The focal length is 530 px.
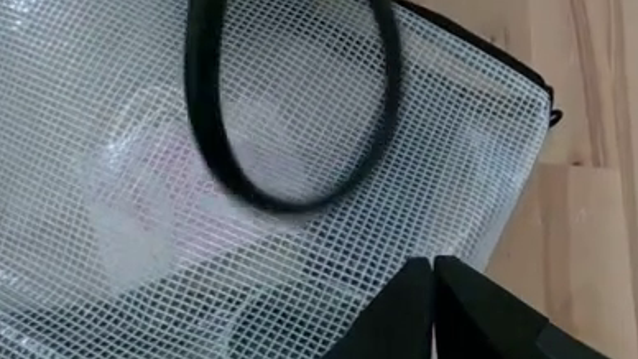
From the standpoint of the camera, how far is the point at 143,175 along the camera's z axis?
0.25m

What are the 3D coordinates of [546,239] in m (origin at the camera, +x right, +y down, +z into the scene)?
(0.110, 0.029, 0.246)

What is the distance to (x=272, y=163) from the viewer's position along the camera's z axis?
250mm

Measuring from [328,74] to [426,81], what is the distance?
0.05 meters

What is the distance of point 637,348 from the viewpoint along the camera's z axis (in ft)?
0.75

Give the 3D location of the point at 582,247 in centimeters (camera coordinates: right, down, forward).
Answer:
(12.8, 3.3, 24.4)

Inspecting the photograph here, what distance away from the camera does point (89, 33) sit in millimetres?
277

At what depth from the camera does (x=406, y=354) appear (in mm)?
64

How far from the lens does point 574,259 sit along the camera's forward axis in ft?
0.79

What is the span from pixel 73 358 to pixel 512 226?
7.82 inches

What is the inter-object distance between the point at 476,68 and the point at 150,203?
16.3 cm

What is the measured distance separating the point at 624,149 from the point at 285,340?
19.5 centimetres

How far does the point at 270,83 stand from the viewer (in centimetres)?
26.8

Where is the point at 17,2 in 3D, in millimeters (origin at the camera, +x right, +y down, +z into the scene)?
(-147, -87, 284)

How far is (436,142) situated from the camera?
0.812 feet

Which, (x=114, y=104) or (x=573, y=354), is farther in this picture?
(x=114, y=104)

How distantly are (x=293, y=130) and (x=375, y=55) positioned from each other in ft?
0.19

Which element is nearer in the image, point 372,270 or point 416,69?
point 372,270

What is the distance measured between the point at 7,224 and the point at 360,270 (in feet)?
0.50

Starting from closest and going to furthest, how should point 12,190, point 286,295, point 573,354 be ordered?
point 573,354
point 286,295
point 12,190

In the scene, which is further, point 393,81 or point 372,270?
point 393,81

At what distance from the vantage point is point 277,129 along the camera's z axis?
0.26 m

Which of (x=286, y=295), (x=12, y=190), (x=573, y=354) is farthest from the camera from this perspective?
(x=12, y=190)
